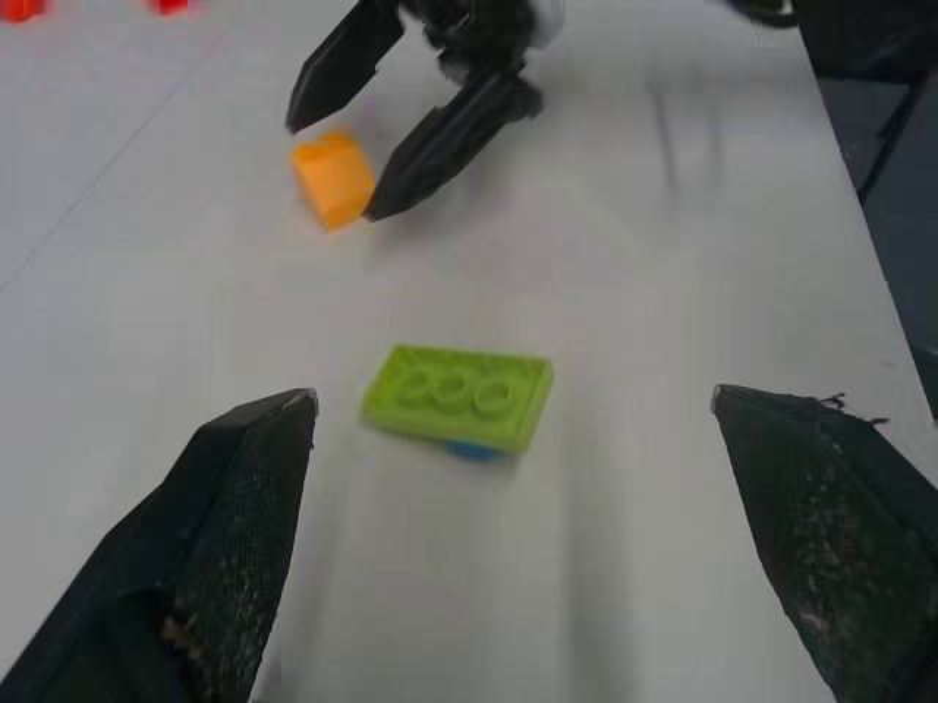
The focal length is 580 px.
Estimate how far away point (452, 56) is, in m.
0.234
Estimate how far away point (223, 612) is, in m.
0.065
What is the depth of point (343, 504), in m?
0.188
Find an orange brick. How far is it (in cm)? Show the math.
Position in the image: (330, 179)
Edges: (316, 140), (355, 218)
Span in pixels = sqrt((355 - 316)^2 + (218 - 140)^2) = 87 px
True span ≈ 4.0 cm
Depth = focal length * true span / span in pixels = 580 * 4.0 / 87 = 26.7 cm
